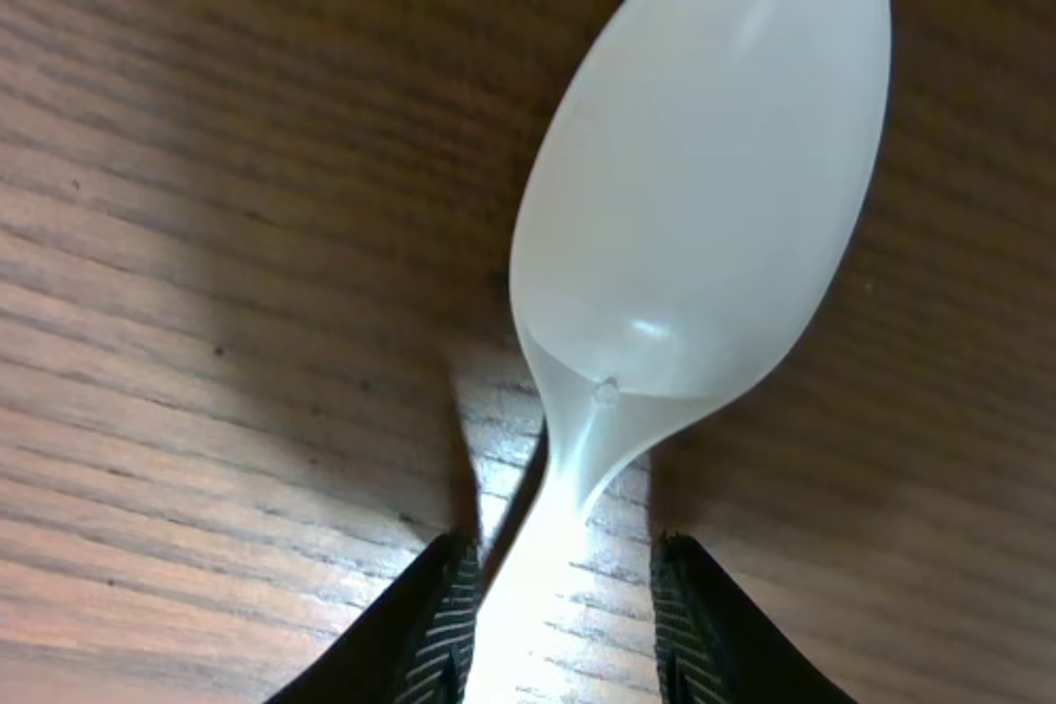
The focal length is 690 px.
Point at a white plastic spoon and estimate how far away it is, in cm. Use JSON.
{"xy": [694, 191], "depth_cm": 7.8}
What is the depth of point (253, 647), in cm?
10.6
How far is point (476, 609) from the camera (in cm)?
10.4
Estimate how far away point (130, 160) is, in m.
0.077
